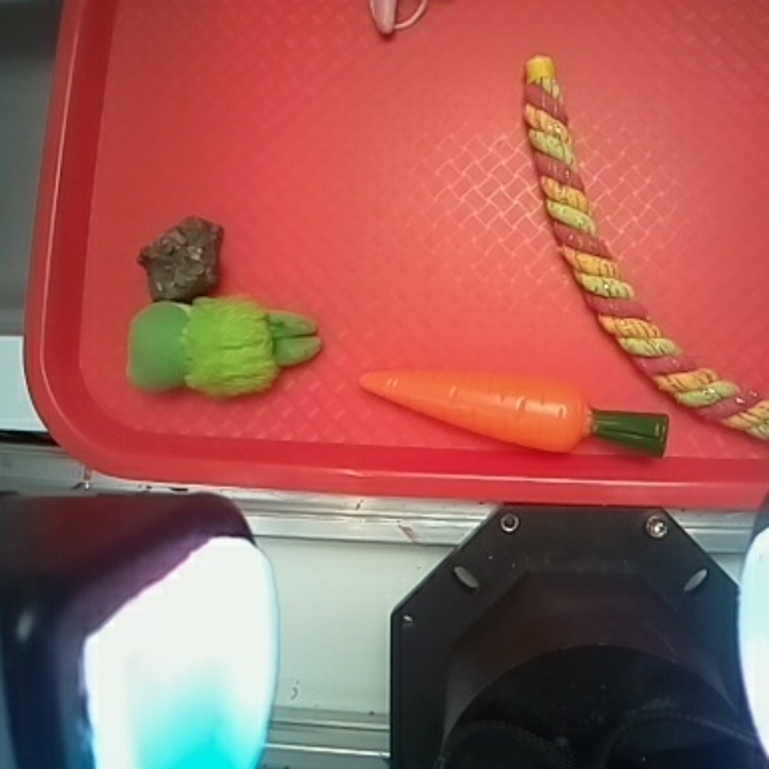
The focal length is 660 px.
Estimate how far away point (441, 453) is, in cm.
28.3
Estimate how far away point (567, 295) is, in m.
0.29
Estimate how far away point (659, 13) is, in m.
0.30
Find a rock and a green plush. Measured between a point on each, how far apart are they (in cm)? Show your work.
Rock: at (179, 257), depth ≈ 27.5 cm
Green plush: at (215, 347), depth ≈ 26.3 cm
Difference across the image ≈ 4.2 cm
Depth difference = 27.5 − 26.3 = 1.2 cm
Total distance = √(difference across the image² + depth difference²) = √(4.2² + 1.2²) = 4.4 cm
